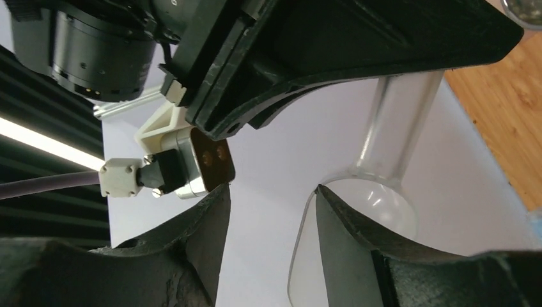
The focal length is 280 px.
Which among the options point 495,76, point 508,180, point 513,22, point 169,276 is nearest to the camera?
point 169,276

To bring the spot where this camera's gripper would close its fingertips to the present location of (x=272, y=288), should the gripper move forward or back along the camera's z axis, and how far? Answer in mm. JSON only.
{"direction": "forward", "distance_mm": 465}

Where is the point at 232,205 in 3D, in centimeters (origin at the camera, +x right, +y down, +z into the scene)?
(-10.9, 12.3, 69.2)

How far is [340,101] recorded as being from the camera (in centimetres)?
73.4

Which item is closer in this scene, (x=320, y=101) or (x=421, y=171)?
(x=421, y=171)

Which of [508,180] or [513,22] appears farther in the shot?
[508,180]

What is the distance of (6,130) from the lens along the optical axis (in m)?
1.07

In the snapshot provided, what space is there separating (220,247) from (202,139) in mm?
70

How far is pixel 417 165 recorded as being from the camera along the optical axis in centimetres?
64.5

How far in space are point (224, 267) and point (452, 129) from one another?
0.63 meters

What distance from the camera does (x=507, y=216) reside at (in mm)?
577

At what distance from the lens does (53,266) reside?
0.03 metres

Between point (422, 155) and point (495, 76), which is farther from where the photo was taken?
point (422, 155)

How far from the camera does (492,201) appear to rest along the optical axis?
0.59m

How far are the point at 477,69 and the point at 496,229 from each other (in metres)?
0.34

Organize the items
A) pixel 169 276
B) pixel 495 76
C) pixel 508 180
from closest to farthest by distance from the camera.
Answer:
1. pixel 169 276
2. pixel 495 76
3. pixel 508 180

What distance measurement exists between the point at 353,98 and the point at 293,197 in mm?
306

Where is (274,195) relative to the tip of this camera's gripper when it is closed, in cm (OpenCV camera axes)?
(-0.2, 7.9, 53.3)

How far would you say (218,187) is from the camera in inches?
5.18

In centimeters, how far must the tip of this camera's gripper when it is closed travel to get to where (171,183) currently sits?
5.8

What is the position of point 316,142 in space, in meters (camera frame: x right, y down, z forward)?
(0.104, -0.036, 0.709)

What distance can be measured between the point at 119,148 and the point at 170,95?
0.76 metres

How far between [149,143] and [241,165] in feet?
1.87

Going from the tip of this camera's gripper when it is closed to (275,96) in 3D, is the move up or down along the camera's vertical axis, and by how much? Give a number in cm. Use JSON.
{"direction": "up", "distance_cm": 4.1}

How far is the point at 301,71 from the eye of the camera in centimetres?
10.8

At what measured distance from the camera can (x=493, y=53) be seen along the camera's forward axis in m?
0.10

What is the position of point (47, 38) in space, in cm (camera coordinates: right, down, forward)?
(-12.9, -6.7, 15.4)
